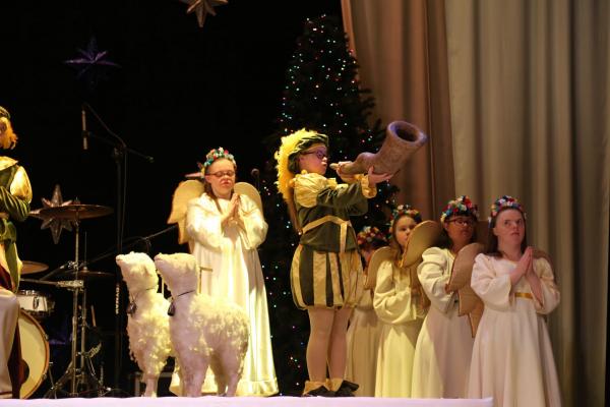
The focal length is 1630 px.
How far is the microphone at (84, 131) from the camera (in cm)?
1221.7
